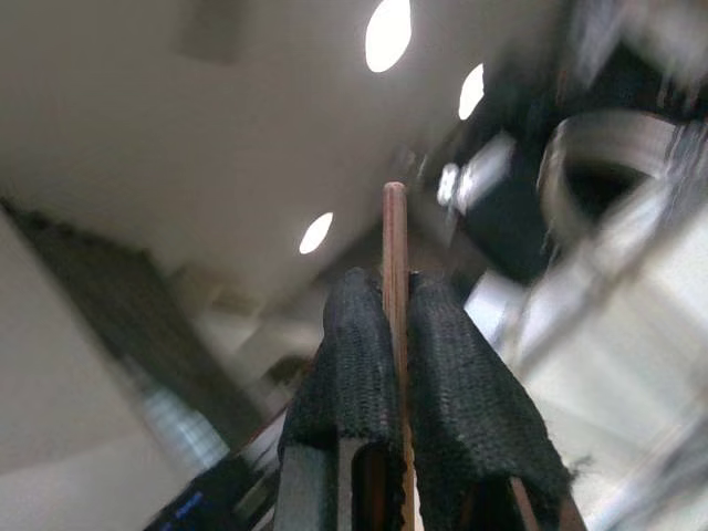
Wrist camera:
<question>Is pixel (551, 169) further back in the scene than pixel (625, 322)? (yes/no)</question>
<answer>No.</answer>
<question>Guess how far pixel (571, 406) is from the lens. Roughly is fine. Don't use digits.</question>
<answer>Nineteen inches.</answer>
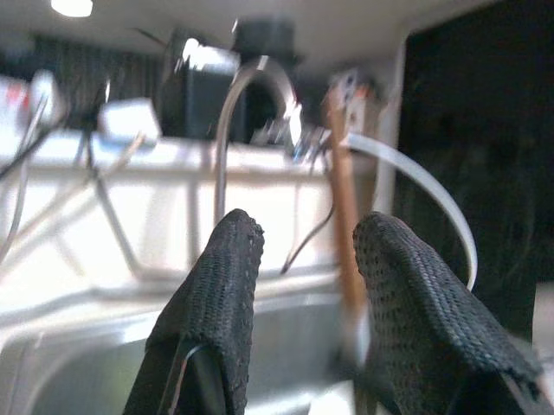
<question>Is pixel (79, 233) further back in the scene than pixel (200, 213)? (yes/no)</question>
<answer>No.</answer>
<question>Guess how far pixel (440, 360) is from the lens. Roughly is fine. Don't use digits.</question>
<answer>Two inches.</answer>
